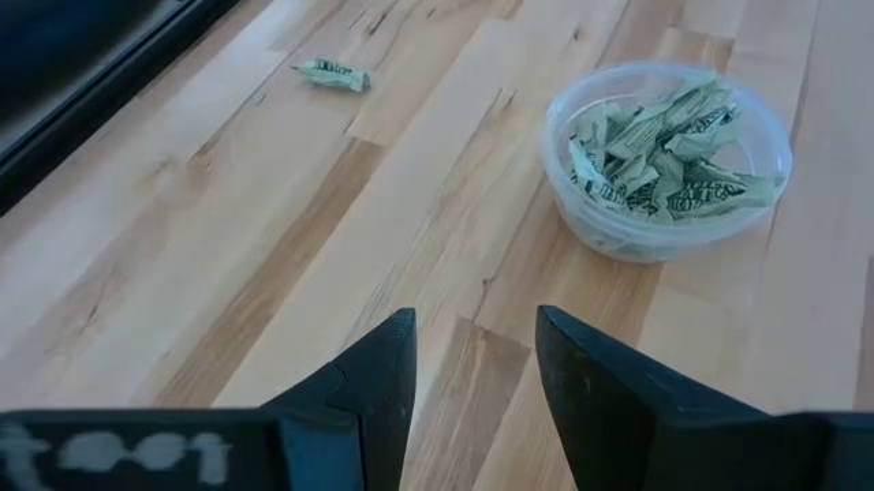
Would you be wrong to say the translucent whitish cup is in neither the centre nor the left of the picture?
no
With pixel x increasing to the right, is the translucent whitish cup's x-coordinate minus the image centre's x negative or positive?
positive
